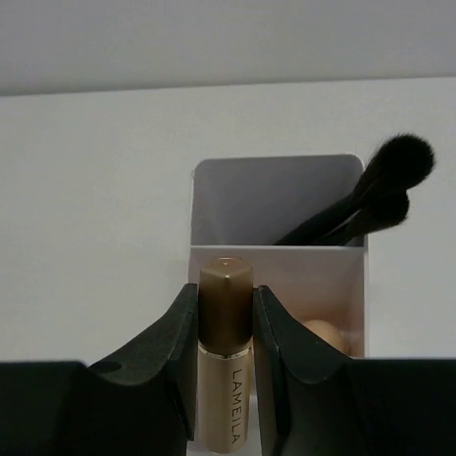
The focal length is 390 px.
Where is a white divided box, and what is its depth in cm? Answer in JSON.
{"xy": [248, 200], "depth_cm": 24.2}
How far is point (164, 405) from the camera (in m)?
0.07
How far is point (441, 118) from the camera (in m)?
0.40
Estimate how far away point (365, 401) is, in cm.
3.9
